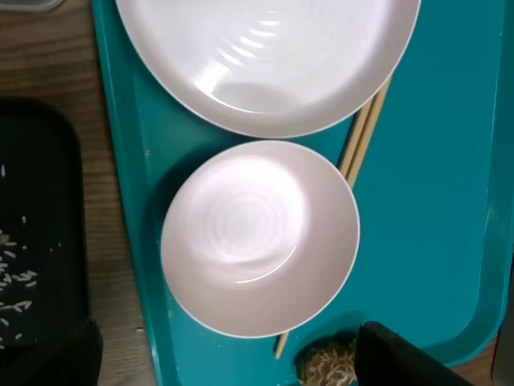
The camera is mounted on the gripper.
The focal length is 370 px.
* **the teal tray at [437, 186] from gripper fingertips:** 25.9 cm
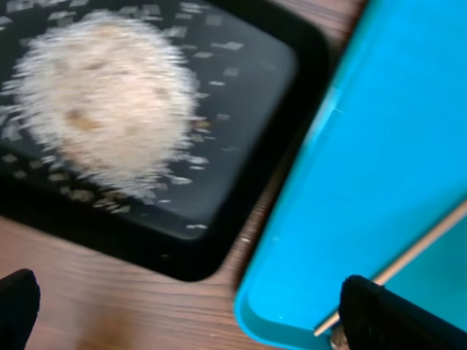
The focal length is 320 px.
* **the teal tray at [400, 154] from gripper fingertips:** 22.1 cm
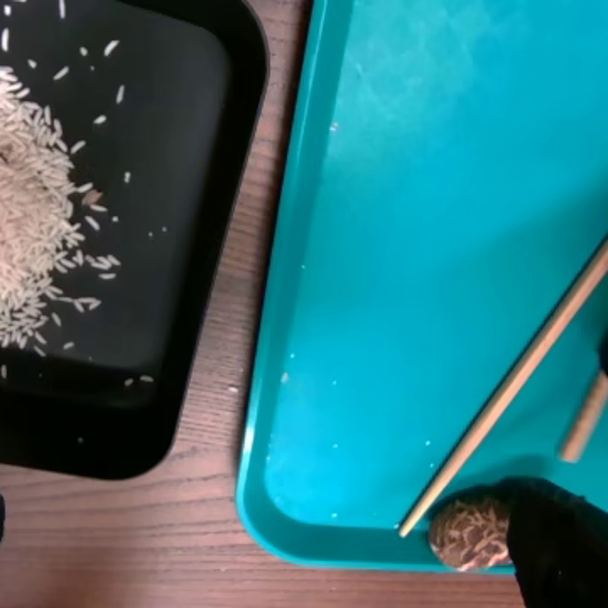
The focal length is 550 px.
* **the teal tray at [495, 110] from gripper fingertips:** 19.5 cm
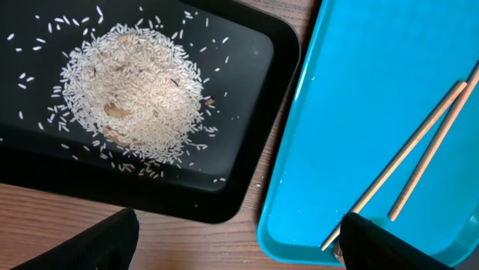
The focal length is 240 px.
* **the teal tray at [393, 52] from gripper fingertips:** 22.9 cm
